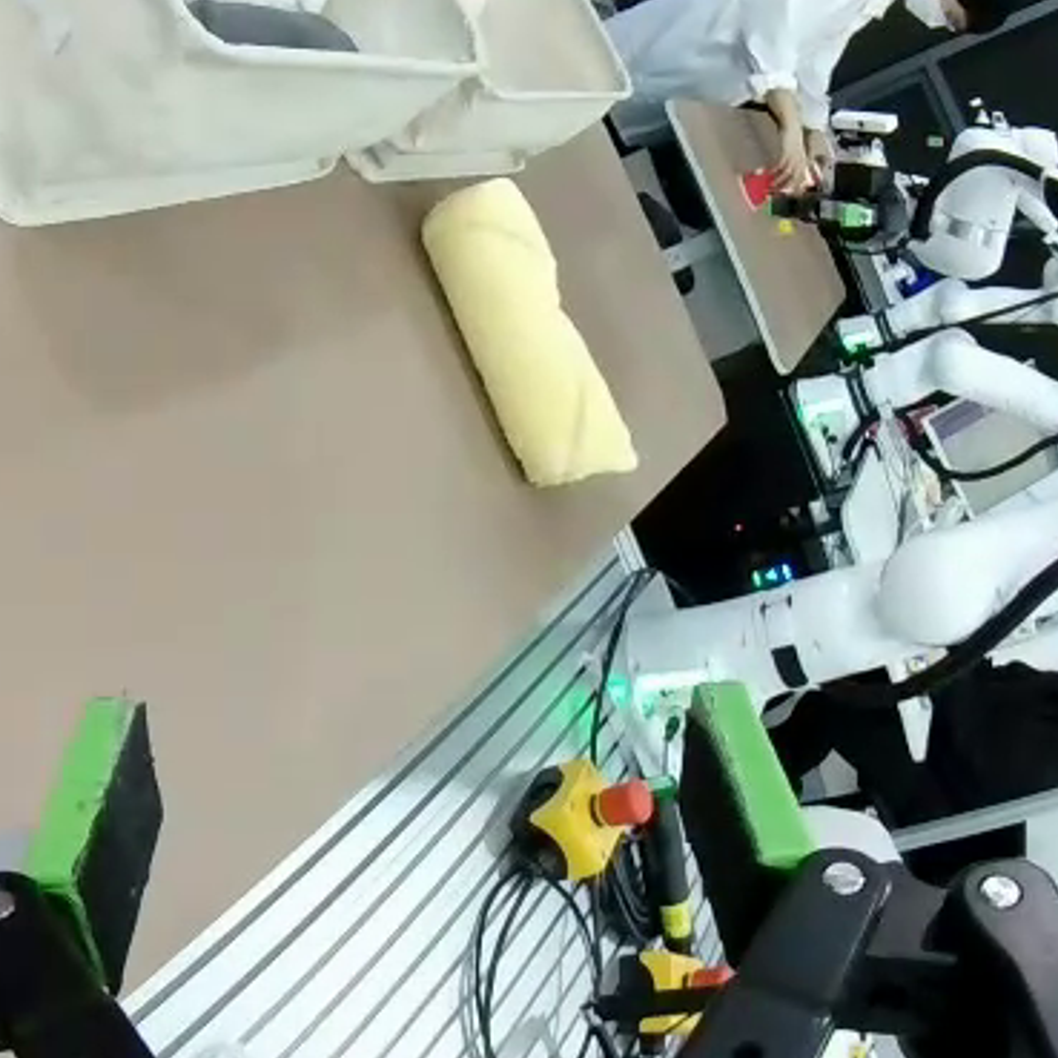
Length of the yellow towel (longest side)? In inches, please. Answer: 8.3 inches
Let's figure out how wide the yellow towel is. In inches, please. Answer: 2.7 inches
